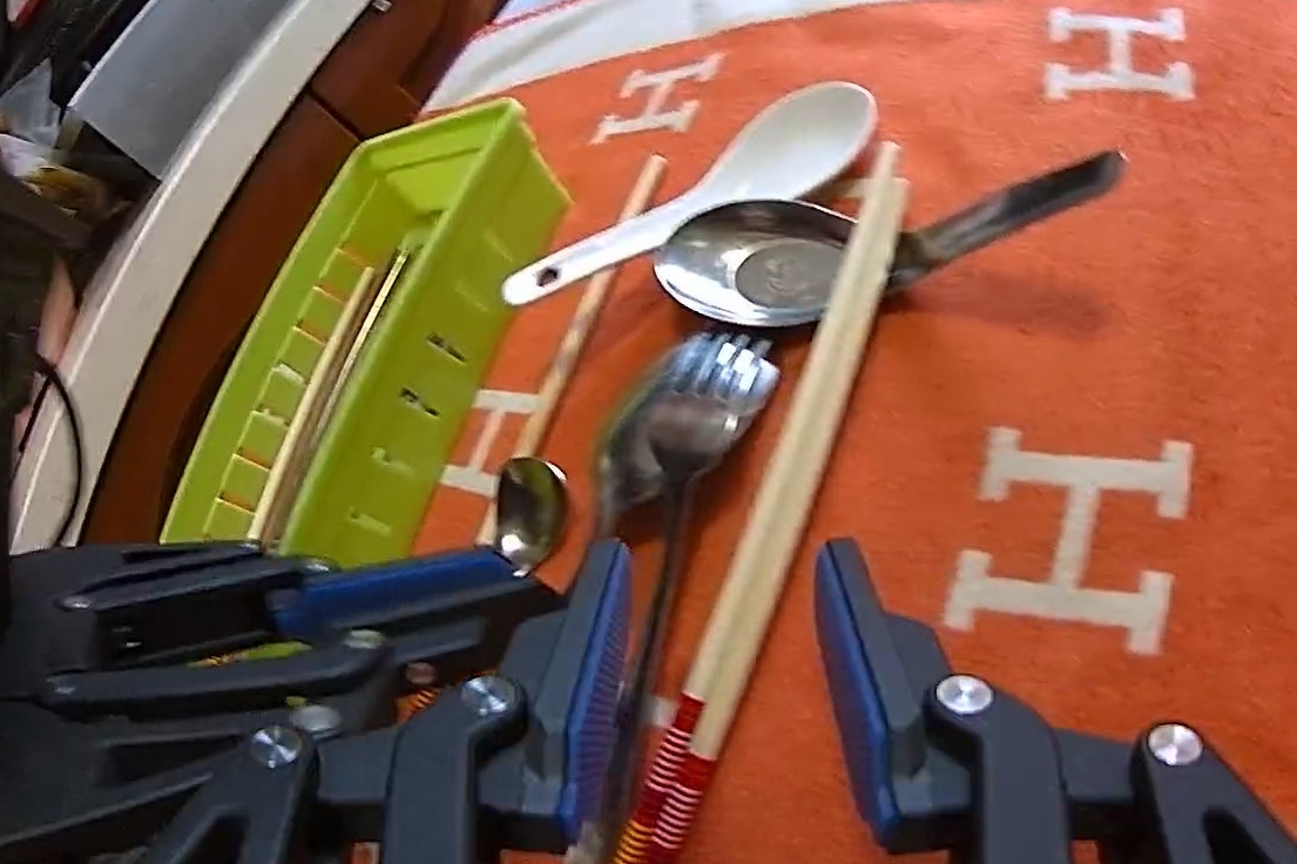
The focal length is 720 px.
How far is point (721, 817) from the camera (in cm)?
13.4
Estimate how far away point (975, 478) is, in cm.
14.6
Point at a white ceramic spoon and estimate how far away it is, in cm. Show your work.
Position in the image: (799, 143)
Opposite edges: (512, 304), (874, 101)
Size in pixels = √((874 - 512)² + (304 - 101)²) = 415 px
Real size ≈ 12.0 cm
Depth = focal length · real size / size in pixels = 720 · 12.0 / 415 = 20.8 cm
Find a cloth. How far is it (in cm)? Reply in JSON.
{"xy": [1282, 451], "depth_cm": 11.4}
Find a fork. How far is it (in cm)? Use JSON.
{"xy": [715, 386], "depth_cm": 16.9}
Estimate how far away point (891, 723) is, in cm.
7.4
